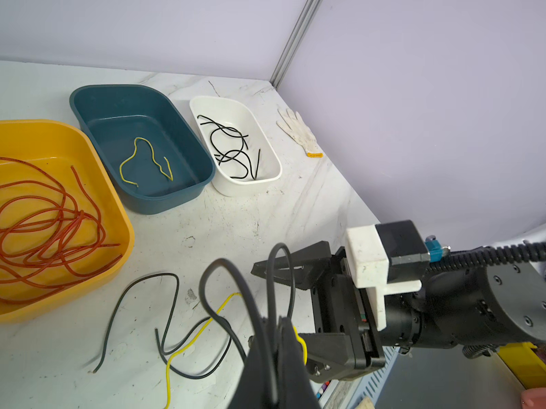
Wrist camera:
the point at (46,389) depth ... 251 mm
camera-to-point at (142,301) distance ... 331 mm
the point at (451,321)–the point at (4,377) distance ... 434 mm
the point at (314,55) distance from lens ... 802 mm
